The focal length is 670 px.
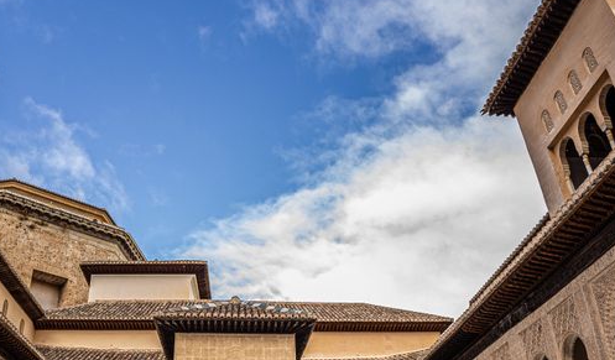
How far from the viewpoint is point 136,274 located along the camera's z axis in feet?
87.0

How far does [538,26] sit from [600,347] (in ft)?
21.0

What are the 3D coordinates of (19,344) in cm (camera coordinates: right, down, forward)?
(-680, 389, 1519)

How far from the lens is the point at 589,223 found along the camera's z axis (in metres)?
10.6

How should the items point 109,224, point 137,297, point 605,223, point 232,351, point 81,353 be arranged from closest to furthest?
1. point 605,223
2. point 232,351
3. point 81,353
4. point 137,297
5. point 109,224

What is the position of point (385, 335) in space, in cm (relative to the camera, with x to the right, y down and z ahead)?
(267, 549, 2417)

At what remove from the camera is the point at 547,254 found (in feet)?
38.0

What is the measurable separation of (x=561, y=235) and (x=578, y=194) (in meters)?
1.06

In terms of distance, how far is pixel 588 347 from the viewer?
36.1 feet

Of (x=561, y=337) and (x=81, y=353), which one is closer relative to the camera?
(x=561, y=337)

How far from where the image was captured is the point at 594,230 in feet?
35.4

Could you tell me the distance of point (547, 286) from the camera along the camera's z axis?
12467 millimetres

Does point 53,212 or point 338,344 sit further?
point 53,212

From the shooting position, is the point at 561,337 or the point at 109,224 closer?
the point at 561,337

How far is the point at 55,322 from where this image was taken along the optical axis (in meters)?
22.6

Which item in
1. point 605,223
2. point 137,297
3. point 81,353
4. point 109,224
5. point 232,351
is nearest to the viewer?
point 605,223

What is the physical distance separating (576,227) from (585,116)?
3682 millimetres

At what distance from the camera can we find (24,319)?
869 inches

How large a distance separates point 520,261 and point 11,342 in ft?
36.7

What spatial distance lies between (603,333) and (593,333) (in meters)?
0.27

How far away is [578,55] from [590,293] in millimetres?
4904

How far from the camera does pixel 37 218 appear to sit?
92.3 feet

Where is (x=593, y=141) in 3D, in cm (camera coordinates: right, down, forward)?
(563, -77, 1407)
